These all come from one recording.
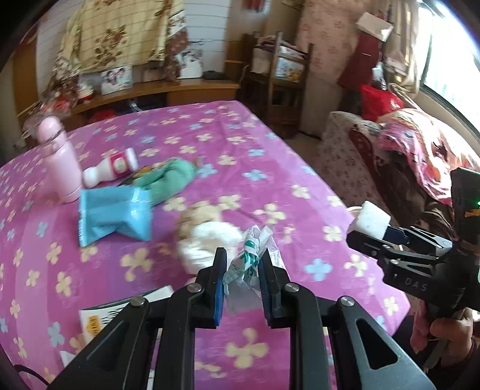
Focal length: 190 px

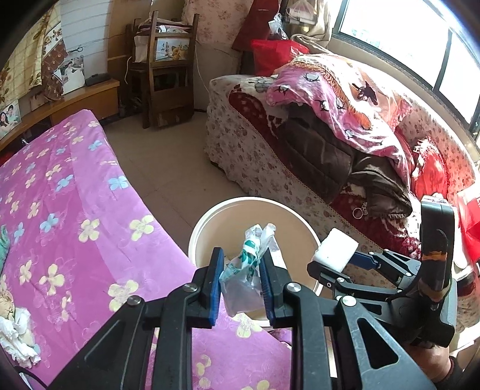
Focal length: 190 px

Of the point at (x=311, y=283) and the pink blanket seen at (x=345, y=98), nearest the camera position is the point at (x=311, y=283).
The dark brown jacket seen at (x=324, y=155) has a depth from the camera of 49.8 cm.
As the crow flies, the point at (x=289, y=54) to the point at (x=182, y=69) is 85.3 cm.
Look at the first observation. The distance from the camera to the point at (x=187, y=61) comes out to 115.5 cm.
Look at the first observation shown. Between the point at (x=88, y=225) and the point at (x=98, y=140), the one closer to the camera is the point at (x=88, y=225).
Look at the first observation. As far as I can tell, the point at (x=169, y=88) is 106.0 cm from the camera.
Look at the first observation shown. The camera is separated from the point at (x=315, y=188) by 37.2 cm.
